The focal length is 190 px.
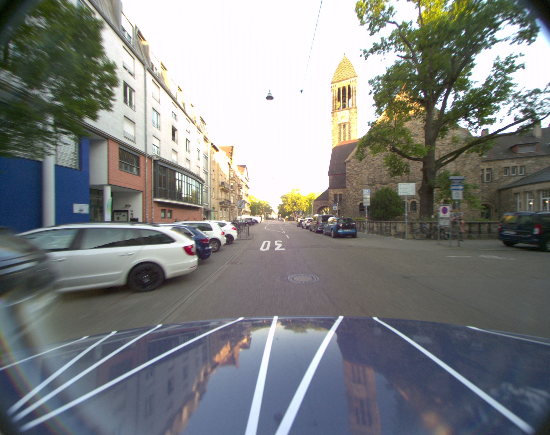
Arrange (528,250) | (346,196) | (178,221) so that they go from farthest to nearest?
(346,196) > (178,221) > (528,250)

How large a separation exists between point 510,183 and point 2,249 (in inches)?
1619

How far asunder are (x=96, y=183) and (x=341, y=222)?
58.6ft

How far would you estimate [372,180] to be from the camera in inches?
1175

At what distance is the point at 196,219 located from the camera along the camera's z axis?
2932 centimetres

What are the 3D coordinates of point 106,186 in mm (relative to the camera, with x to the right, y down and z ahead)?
(-12294, -2385, 14033)

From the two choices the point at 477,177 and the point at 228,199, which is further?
the point at 228,199

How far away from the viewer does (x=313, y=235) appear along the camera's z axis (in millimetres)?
18520

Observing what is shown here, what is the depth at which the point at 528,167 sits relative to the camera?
970 inches

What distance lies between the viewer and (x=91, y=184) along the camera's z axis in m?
13.9

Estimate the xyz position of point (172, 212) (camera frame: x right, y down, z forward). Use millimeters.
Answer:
(-12102, -805, 22600)

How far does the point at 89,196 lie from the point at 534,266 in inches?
871

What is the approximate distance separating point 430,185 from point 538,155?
77.4 feet

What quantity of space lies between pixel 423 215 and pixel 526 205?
56.3ft

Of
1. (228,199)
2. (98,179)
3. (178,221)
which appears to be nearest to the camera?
(98,179)

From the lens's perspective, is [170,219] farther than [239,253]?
Yes

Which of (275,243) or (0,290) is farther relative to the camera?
(275,243)

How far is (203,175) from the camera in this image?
32.6 meters

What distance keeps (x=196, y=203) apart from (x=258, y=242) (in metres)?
17.0

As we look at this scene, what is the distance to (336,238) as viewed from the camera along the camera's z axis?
1469cm

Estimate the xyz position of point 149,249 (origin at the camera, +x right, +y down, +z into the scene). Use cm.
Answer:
(-275, 65, 421)

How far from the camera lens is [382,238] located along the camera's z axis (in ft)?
44.8

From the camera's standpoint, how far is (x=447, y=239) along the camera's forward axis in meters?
11.8
